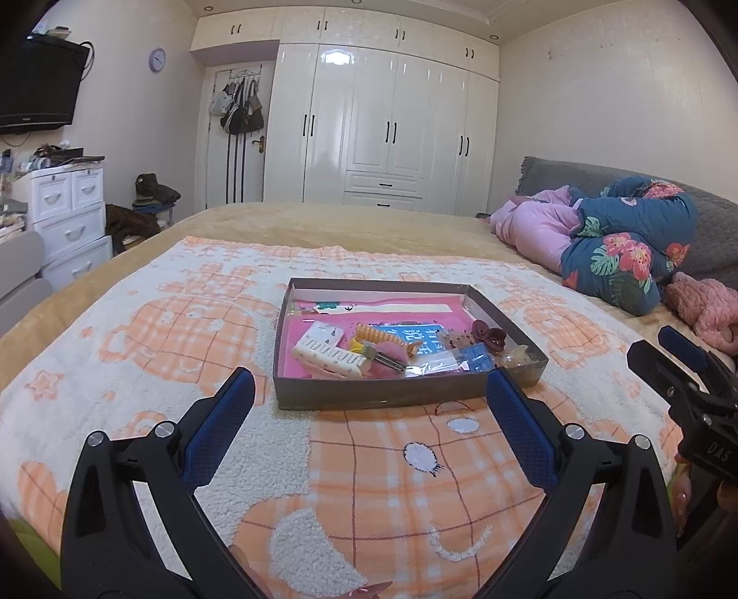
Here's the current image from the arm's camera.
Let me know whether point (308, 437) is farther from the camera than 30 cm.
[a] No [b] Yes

a

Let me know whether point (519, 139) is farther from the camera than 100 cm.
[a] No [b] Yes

b

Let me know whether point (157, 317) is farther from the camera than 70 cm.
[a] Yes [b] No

b

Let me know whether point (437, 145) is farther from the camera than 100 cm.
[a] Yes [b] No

a

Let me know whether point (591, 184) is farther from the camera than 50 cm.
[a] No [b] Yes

b

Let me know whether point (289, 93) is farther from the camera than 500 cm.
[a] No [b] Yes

a

